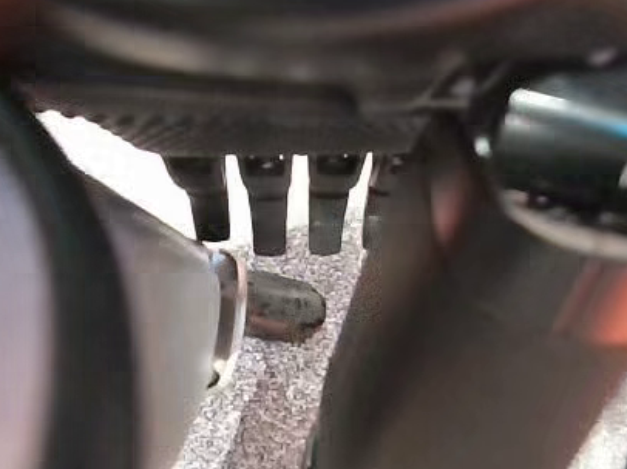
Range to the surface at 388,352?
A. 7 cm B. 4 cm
A
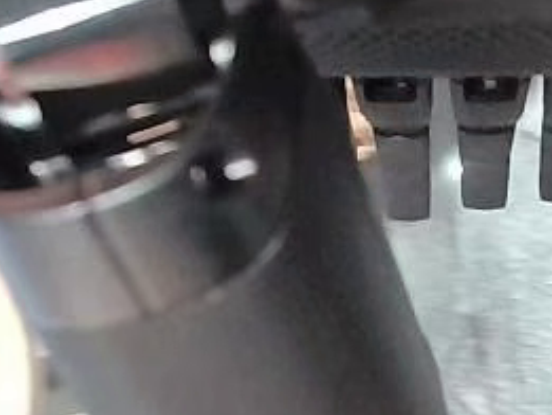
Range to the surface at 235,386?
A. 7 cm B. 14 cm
A
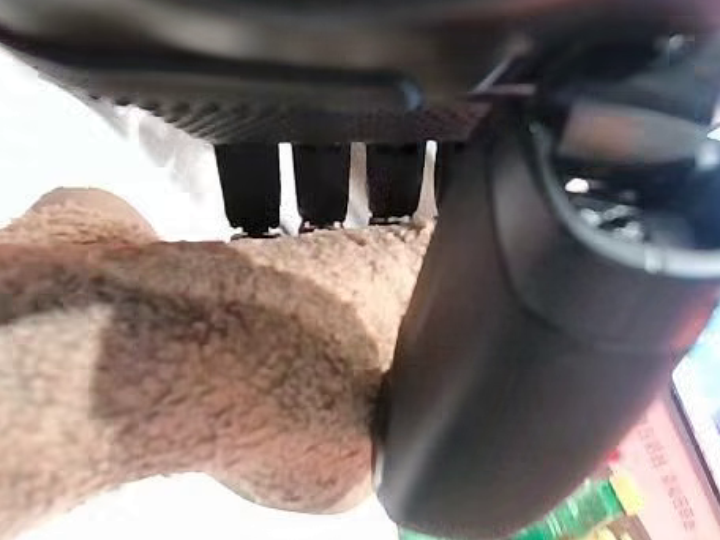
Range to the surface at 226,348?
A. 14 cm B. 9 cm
B
